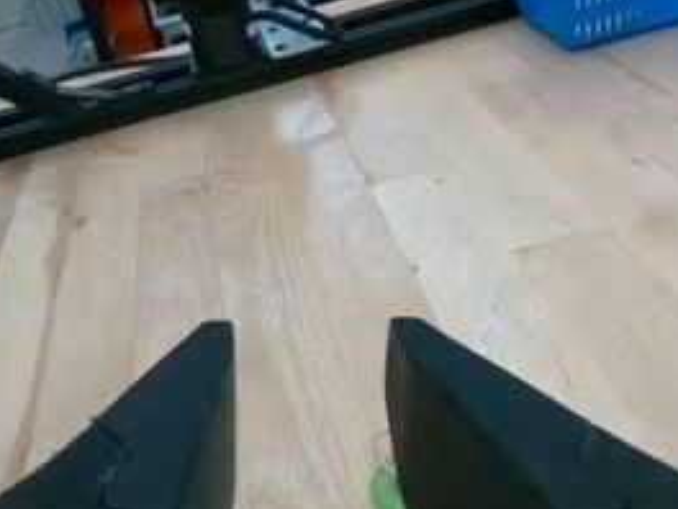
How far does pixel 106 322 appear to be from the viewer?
0.421 m

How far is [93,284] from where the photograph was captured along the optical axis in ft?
1.497

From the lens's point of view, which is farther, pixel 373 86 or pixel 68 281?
pixel 373 86

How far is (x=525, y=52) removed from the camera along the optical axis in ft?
2.019

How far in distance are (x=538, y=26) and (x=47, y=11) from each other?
8.407 ft

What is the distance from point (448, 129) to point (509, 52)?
0.124 meters

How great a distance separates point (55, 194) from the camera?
22.62 inches

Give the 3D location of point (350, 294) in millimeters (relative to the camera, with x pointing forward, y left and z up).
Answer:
(404, -4, -19)

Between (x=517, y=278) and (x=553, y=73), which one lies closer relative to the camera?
(x=517, y=278)

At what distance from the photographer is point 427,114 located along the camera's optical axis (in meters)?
0.559

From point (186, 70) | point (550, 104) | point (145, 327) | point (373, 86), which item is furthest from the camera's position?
point (186, 70)

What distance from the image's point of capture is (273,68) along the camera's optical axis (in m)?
0.660

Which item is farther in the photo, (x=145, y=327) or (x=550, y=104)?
(x=550, y=104)

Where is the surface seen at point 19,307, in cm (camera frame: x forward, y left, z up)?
(45.3, 18.1, -3.0)

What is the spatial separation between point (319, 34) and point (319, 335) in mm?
362

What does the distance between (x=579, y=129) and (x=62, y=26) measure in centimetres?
268.3

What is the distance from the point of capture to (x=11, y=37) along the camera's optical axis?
3.213 meters

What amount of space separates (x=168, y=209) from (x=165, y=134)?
12.7 cm

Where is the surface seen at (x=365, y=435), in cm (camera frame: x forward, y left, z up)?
(32.6, -0.9, -6.9)

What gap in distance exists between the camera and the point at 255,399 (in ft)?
1.158

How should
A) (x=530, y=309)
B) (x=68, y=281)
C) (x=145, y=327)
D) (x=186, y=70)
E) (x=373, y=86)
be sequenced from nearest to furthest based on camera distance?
(x=530, y=309) < (x=145, y=327) < (x=68, y=281) < (x=373, y=86) < (x=186, y=70)

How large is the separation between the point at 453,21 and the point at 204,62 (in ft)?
0.664

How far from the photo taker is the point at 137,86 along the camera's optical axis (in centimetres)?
67.0
